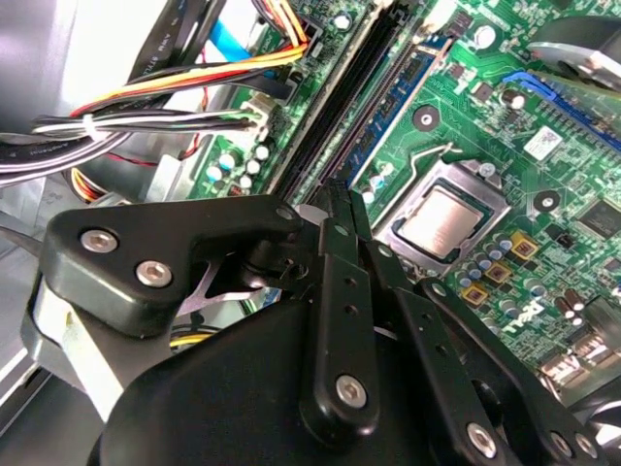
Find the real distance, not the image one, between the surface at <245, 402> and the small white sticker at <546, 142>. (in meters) 0.177 meters
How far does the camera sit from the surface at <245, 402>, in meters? 0.062 meters
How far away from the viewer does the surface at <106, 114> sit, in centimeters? 13.4 centimeters
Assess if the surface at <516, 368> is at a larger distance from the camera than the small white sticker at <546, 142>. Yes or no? no
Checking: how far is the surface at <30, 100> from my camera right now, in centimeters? 20.7 centimeters
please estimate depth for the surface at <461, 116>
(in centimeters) 17.3 centimeters
